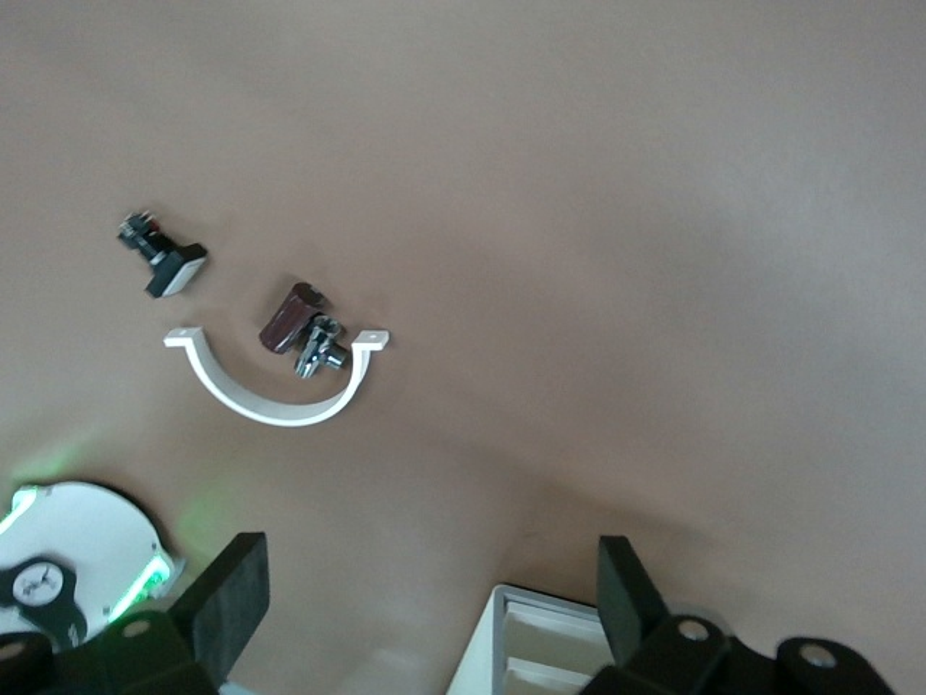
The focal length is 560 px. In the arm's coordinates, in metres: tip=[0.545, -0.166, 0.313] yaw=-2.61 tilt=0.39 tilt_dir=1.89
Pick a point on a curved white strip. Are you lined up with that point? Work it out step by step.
Curved white strip: pixel (268, 411)
Going straight down, the gripper lands at: (487, 250)
Error right in the picture ≈ -0.206 m
Error up in the picture ≈ -0.155 m
Picture right, in the arm's axes = (cos(yaw), sin(yaw)) = (cos(-2.61), sin(-2.61)) = (-0.862, -0.507)
Picture up, in the arm's axes = (-sin(yaw), cos(yaw)) = (0.507, -0.862)
Move = error right × picture right + error up × picture up = -0.206 × (-0.862, -0.507) + (-0.155) × (0.507, -0.862) = (0.099, 0.238) m
Goal = tip + move = (0.545, -0.166) + (0.099, 0.238) = (0.644, 0.072) m
Length of the move = √(0.099² + 0.238²) = 0.258 m
Lined up (within 0.02 m)? 0.258 ≥ 0.02, so no
